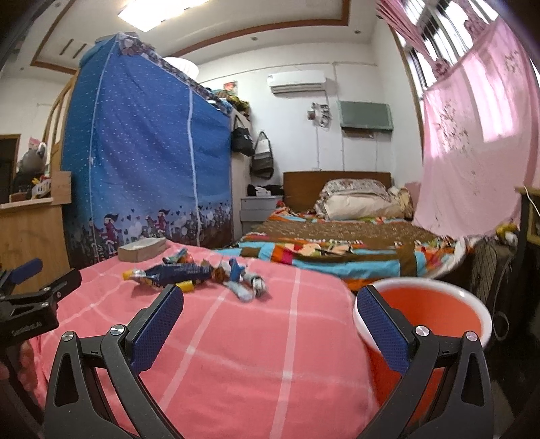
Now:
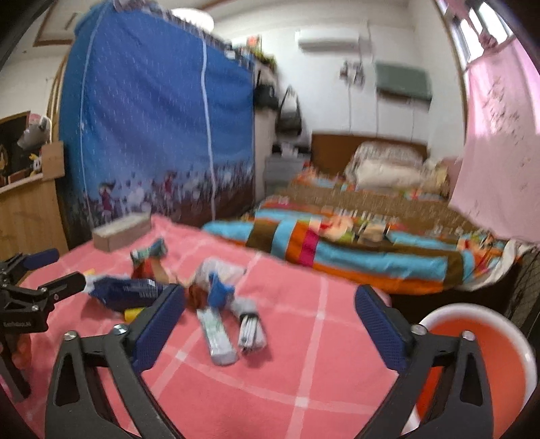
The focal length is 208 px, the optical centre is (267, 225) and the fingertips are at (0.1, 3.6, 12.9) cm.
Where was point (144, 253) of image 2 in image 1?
[173, 259]
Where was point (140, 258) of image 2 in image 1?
[171, 261]
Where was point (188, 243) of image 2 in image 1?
[201, 254]
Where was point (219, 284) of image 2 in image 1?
[237, 266]
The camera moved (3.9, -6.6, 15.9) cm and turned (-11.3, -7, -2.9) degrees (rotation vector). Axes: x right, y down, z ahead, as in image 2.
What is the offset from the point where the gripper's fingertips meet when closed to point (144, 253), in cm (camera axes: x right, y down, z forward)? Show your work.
In image 1: (173, 259)
Lens distortion: too large to triangulate
Estimated depth ≈ 27.9 cm
Right of the camera ≈ -19.0 cm
Down from the camera ≈ 4.4 cm
From the fingertips = (right, down, depth) - fingertips = (-19.0, 4.4, 27.9) - (0.1, 3.6, 12.9) = (-19.1, 0.8, 15.0) cm
Between the fingers? no
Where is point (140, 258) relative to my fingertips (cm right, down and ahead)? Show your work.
In image 1: (171, 261)
Lens distortion: too large to triangulate
Estimated depth ≈ 26.7 cm
Right of the camera ≈ -19.1 cm
Down from the camera ≈ 5.0 cm
From the fingertips = (right, down, depth) - fingertips = (-19.1, 5.0, 26.7) - (0.1, 3.6, 12.9) = (-19.2, 1.4, 13.8) cm
Between the fingers? no
